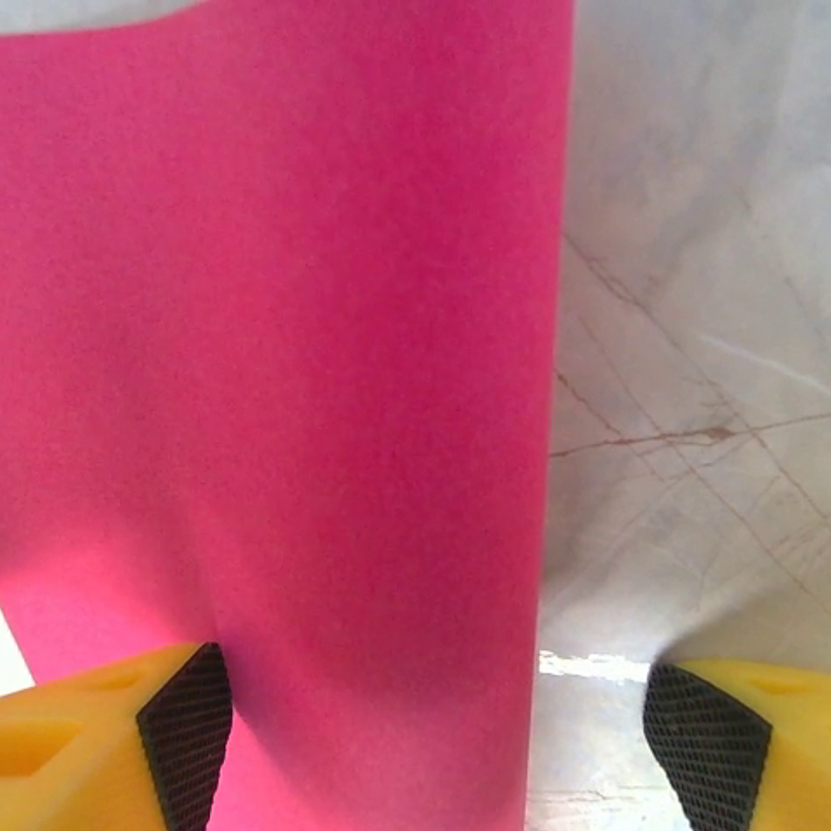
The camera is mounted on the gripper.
My fingers reach the pink strip at (240, 347) once I move 0.9 inches left, 1.9 inches up and 0.0 inches forward.
